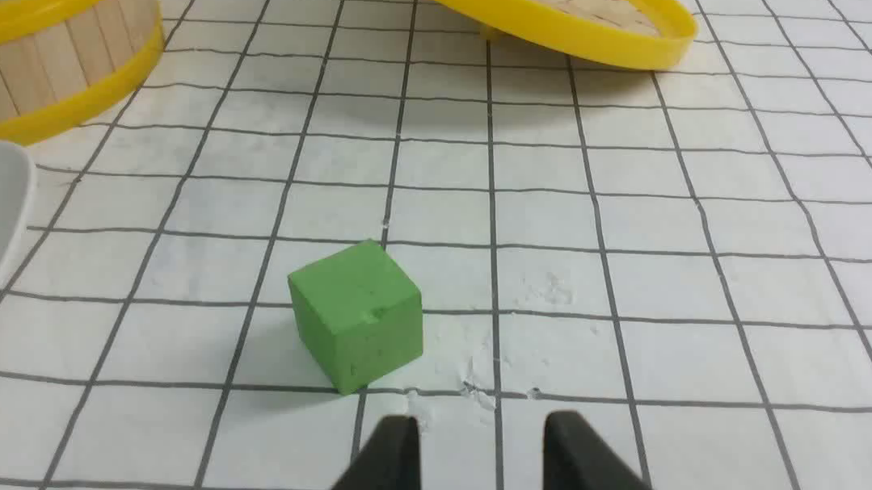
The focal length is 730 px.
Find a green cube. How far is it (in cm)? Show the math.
Location: (357, 313)
Edges: (329, 256), (390, 372)
Size in the image = √((390 - 329)² + (372 - 256)²) = 131 px
Actual size ≈ 4.7 cm
Depth = focal length · actual size / size in the image = 730 · 4.7 / 131 = 26.2 cm
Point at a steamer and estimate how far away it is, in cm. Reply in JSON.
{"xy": [15, 64], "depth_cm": 34.7}
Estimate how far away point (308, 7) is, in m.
0.491
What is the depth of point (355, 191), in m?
0.350
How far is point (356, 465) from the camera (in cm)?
9.7
